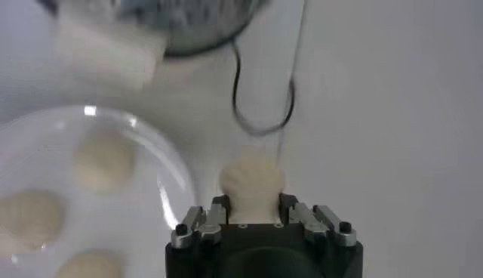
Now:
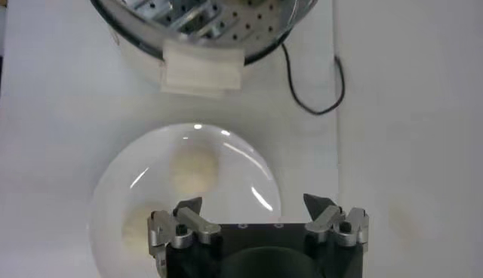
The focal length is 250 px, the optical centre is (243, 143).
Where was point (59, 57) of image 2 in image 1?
out of view
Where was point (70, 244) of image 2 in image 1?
out of view
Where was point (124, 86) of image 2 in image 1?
[40, 48]
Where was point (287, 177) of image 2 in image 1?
[212, 191]
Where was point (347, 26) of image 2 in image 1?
[309, 54]
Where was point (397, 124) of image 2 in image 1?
[336, 161]
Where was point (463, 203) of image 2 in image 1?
[380, 250]
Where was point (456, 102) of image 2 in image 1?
[394, 152]
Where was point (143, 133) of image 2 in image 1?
[51, 107]
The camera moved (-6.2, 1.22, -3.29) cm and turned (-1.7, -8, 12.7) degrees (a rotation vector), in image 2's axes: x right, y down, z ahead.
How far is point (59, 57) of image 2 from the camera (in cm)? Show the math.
Match in image 1: out of view, so can't triangulate
Depth ~ 40.0 cm
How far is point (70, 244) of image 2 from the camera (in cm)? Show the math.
Match in image 1: out of view, so can't triangulate
Depth ~ 38.0 cm
